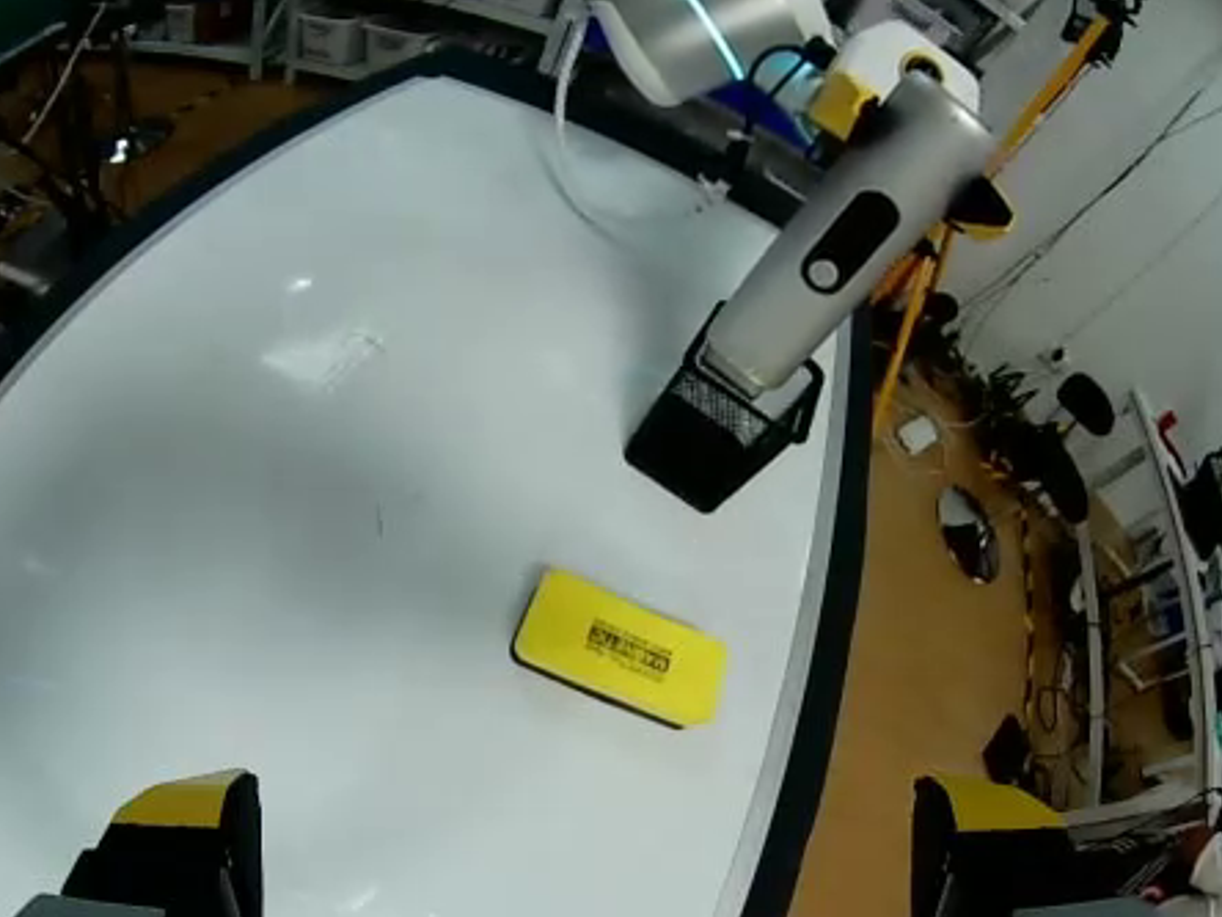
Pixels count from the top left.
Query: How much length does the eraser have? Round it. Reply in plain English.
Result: The maximum extent of the eraser is roughly 11 centimeters.
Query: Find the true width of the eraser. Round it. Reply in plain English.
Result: The span of the eraser from edge to edge is 5 centimeters.
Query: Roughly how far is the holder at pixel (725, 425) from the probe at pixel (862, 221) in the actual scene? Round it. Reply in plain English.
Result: The direct distance between the holder and the probe works out to 15 centimeters.
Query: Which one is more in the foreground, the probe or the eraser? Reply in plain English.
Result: Comparing the probe and the eraser, the smaller distance from the camera belongs to the probe.
